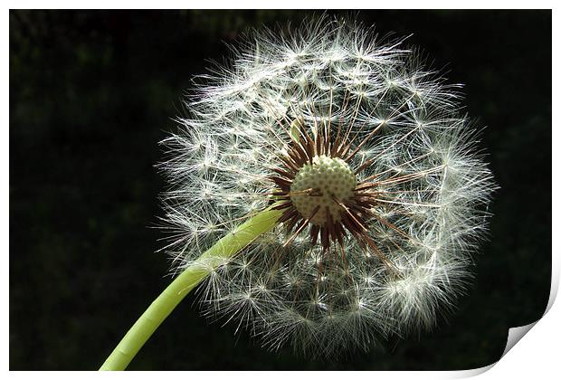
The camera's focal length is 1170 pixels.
the thick green stem seen at (x=186, y=286) distance from lens - 17.1 cm
sensor-to-brown dandelion center distance - 16.7 cm
